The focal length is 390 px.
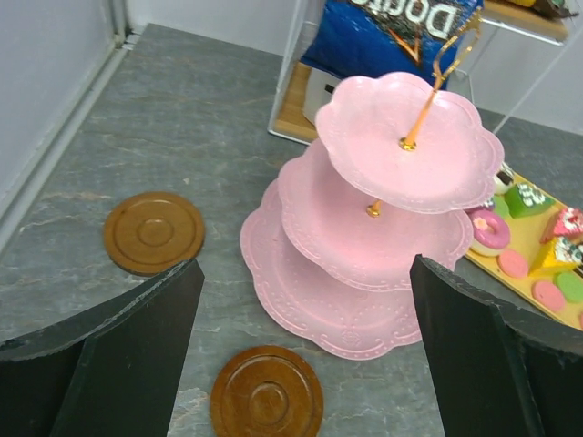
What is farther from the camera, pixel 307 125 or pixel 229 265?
pixel 307 125

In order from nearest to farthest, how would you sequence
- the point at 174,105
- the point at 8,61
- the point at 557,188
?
the point at 8,61 → the point at 174,105 → the point at 557,188

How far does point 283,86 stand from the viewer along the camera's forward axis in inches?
23.53

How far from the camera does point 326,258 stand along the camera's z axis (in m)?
0.364

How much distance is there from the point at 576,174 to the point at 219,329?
69.4cm

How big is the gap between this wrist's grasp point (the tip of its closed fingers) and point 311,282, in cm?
32.0

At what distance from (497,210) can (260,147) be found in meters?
0.376

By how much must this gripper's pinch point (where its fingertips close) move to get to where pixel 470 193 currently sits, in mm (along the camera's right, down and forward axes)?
(135, -39, 152)

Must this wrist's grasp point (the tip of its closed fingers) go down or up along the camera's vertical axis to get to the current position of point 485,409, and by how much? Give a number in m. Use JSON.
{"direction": "down", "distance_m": 0.025}

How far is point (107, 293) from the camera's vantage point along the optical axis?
0.418 metres

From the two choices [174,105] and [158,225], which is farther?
[174,105]

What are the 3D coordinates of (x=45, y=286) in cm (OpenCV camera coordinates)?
(-25.1, 6.9, 41.0)

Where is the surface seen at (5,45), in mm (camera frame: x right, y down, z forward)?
(-320, -193, 452)

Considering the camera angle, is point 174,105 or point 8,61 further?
point 174,105

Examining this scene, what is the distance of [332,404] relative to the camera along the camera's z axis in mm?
396

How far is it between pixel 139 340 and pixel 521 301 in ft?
1.796

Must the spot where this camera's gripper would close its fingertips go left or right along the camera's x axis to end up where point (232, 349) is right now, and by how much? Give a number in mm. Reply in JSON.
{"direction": "left", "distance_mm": 66}

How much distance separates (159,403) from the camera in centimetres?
10.8

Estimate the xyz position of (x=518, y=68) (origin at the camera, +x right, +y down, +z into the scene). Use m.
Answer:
(0.411, -0.271, 0.687)

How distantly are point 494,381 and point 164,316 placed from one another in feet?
0.278

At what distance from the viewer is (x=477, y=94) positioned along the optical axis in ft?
2.414

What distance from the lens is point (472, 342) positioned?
0.095 meters

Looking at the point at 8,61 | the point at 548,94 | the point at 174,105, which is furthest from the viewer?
the point at 548,94

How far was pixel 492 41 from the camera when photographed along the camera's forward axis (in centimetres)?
65.4

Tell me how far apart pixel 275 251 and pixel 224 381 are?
0.156 metres

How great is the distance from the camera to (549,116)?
2.480 feet

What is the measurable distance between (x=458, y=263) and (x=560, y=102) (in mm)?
454
